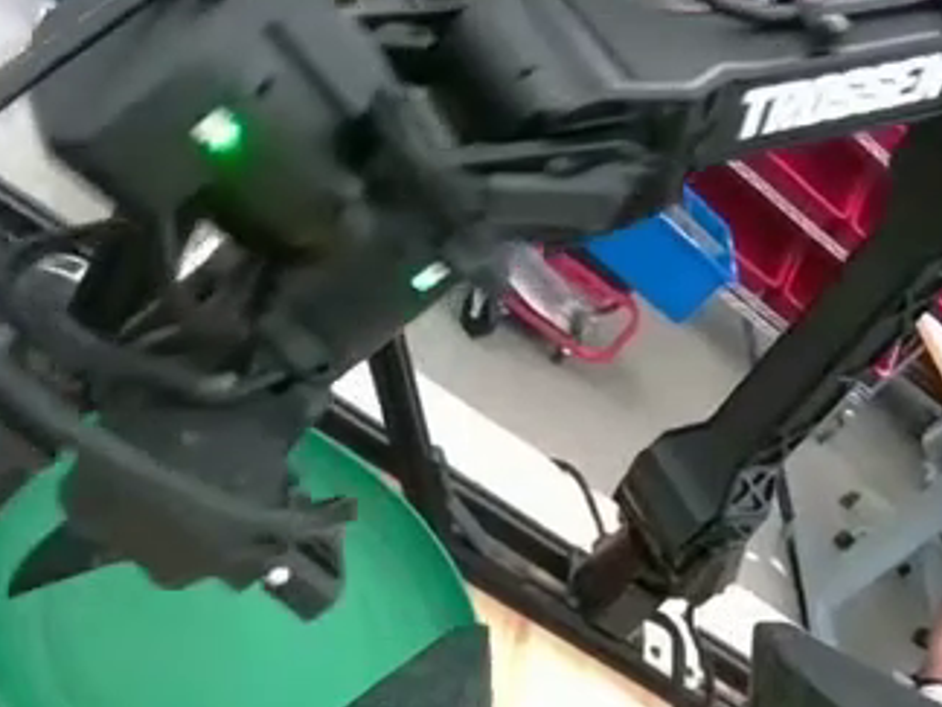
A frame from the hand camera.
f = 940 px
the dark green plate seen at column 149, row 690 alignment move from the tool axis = 180 millimeters left, 177 millimeters down
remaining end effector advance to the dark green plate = 265 millimeters
